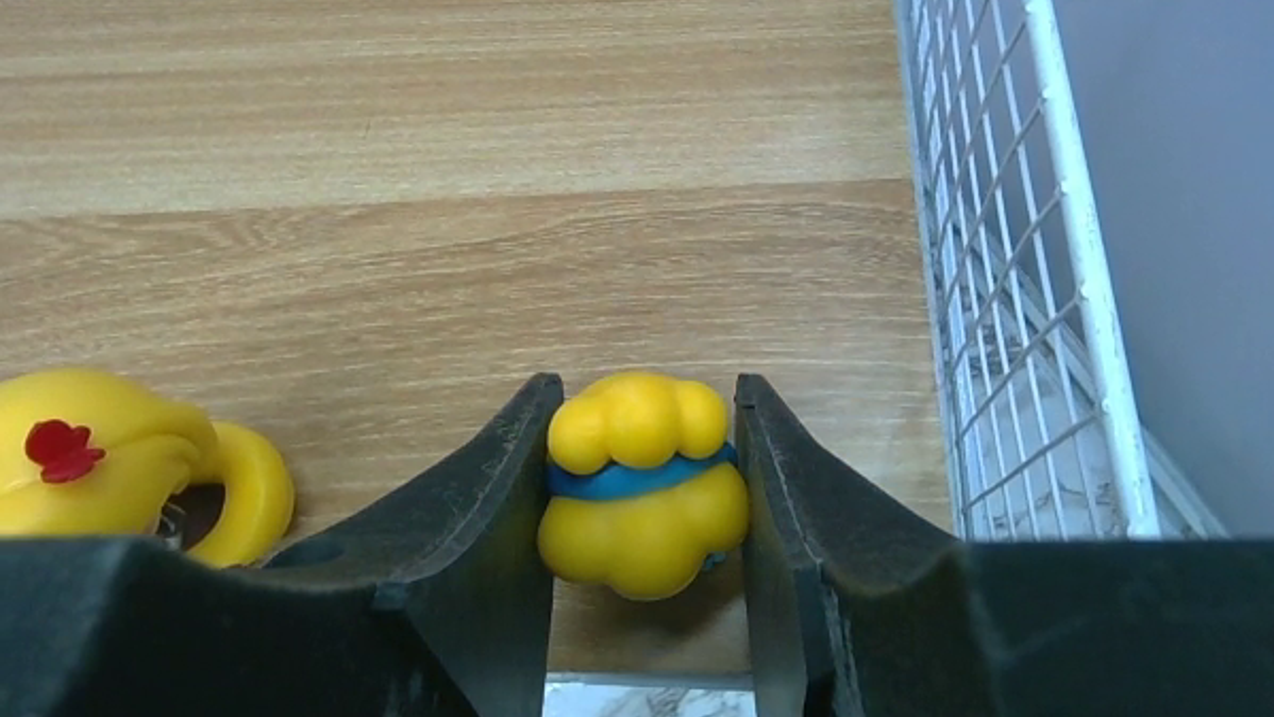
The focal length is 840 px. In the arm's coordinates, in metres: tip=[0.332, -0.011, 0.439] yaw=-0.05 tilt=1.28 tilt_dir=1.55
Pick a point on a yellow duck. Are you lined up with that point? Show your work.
Yellow duck: pixel (645, 511)
Spot straight below the gripper: (662, 410)
Offset right in the image ≈ 0.004 m
Offset up in the image ≈ -0.026 m
Image right, in the arm's axes = (cos(yaw), sin(yaw)) = (cos(-0.05), sin(-0.05)) = (0.999, -0.050)
Image up, in the arm's axes = (-sin(yaw), cos(yaw)) = (0.050, 0.999)
Move = offset right · image right + offset up · image up = 0.004 · (0.999, -0.050) + (-0.026) · (0.050, 0.999) = (0.003, -0.026) m
Goal = tip + move = (0.332, -0.011) + (0.003, -0.026) = (0.335, -0.037) m
Distance to move = √(0.003² + (-0.026)²) = 0.026 m
Lined up (within 0.02 m)? 0.026 ≥ 0.02, so no
